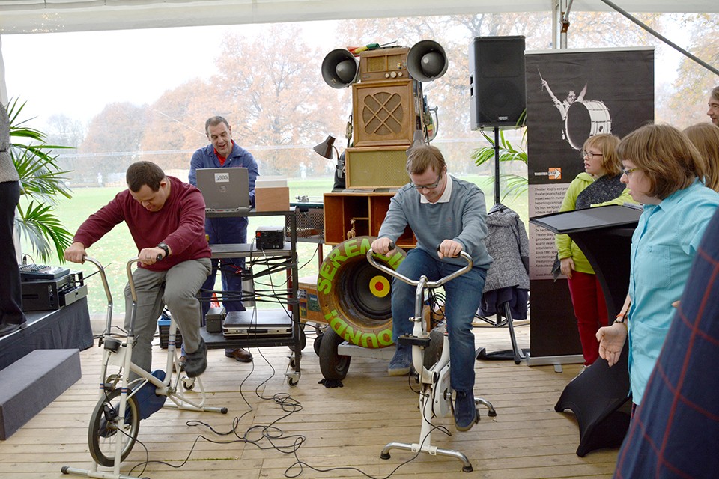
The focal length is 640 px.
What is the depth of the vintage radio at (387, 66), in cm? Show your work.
Opposite edges: (359, 66), (406, 62)
Actual size ~ 32.6 cm
Apparent size = sqrt((406 - 359)**2 + (66 - 62)**2) = 47 px
Depth = focal length * actual size / apparent size = 640 * 32.6 / 47 = 443.9 cm
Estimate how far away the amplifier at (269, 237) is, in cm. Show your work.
Opposite edges: (254, 238), (284, 238)
Actual size ~ 19.4 cm
Apparent size = 284 - 254 = 30 px
Depth = focal length * actual size / apparent size = 640 * 19.4 / 30 = 413.9 cm
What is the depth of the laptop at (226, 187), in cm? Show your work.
Opposite edges: (197, 187), (249, 187)
Actual size ~ 34.1 cm
Apparent size = 249 - 197 = 52 px
Depth = focal length * actual size / apparent size = 640 * 34.1 / 52 = 419.7 cm
